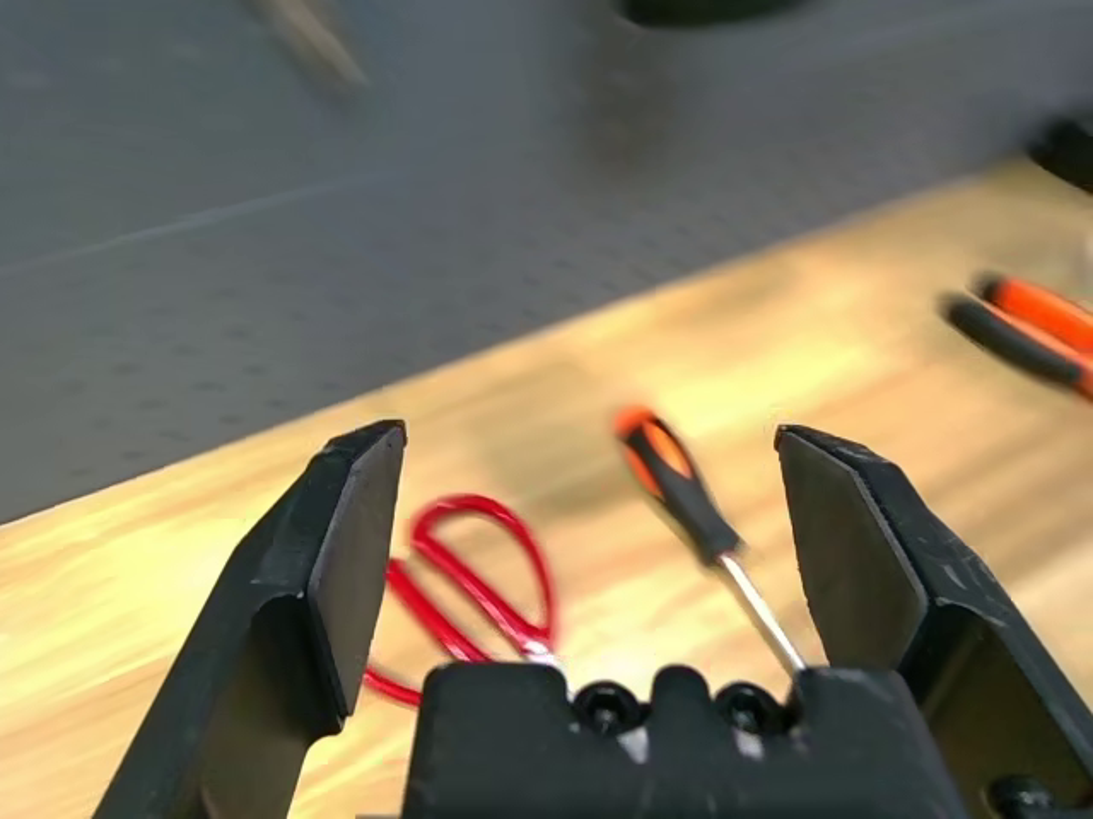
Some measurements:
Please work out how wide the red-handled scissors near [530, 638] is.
38 mm
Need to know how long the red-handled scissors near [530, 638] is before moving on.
79 mm
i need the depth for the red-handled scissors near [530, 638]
276 mm
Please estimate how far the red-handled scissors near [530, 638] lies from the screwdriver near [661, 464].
97 mm
